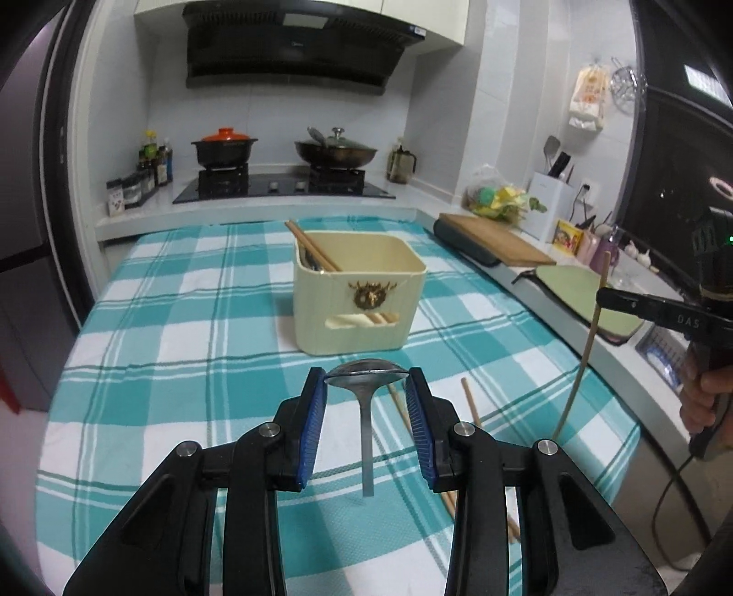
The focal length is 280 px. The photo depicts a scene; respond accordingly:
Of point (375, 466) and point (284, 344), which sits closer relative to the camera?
point (375, 466)

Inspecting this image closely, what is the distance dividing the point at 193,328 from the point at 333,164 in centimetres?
78.2

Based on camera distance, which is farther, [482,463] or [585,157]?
[585,157]

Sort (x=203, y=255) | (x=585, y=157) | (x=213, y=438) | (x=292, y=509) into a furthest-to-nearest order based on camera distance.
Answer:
(x=585, y=157) > (x=203, y=255) > (x=213, y=438) > (x=292, y=509)

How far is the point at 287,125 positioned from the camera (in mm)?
1054

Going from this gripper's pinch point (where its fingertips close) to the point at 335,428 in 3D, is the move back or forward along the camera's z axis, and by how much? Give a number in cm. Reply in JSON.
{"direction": "forward", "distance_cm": 14.6}

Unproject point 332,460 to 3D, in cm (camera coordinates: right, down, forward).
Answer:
(-3.0, 15.2, 24.5)

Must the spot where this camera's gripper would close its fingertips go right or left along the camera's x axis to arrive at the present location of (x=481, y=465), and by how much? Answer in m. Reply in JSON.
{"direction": "right", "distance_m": 0.032}

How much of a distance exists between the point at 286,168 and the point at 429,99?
2.425 feet

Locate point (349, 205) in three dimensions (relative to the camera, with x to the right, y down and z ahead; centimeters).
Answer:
(-4.4, -29.0, 80.2)

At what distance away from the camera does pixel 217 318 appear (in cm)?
38.7

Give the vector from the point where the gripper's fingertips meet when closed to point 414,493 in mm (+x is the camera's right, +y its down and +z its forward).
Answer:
(48, 145, 92)

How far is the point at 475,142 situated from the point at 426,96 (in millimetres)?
395

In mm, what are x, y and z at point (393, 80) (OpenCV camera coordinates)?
(144, -1095, 1071)

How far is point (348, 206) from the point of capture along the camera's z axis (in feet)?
2.626

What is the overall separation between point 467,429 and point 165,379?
1.131ft

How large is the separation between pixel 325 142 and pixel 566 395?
0.896 meters

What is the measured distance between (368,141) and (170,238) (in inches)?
40.89

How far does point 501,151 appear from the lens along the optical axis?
37.26 inches

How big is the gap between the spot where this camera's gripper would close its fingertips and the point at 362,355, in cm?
24.8

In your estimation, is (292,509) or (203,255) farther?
(203,255)

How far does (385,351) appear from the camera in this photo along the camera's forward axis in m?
0.391

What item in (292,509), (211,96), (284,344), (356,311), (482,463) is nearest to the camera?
(482,463)

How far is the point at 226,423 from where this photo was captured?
254 mm

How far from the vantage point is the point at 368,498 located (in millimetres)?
215

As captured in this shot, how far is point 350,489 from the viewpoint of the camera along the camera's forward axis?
0.221m

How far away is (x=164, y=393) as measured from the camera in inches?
10.29
